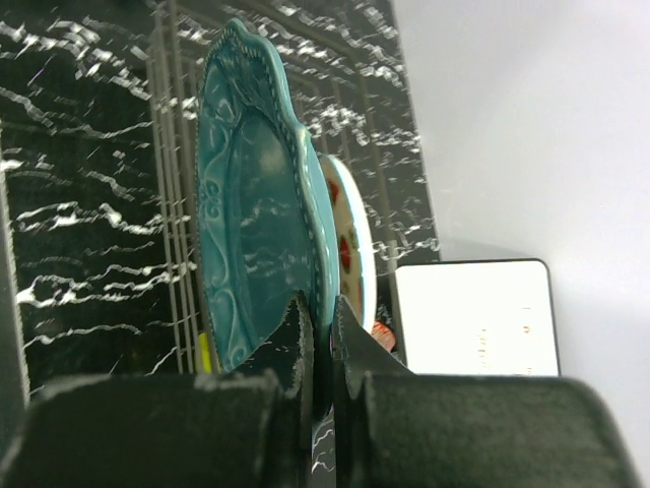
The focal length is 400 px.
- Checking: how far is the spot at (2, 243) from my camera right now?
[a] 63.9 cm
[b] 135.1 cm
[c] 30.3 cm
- c
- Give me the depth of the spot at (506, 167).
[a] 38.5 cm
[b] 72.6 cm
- b
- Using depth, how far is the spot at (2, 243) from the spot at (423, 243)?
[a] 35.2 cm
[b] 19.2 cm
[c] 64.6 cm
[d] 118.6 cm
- c
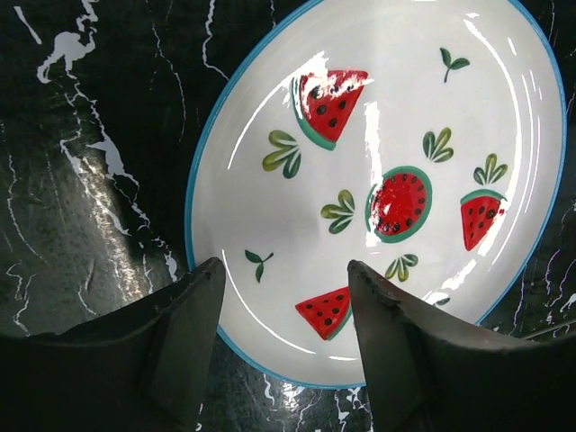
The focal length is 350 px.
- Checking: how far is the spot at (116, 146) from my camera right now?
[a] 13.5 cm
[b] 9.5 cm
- a
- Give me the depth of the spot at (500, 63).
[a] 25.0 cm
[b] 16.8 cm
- b
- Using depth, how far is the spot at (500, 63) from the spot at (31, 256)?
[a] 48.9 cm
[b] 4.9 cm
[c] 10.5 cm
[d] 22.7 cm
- d
